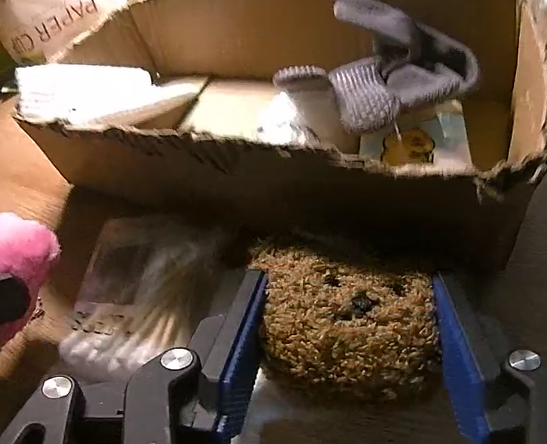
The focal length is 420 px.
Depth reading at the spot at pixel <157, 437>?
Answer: 6.5 centimeters.
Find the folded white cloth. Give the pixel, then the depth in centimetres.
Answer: <88, 91>, 23.1 centimeters
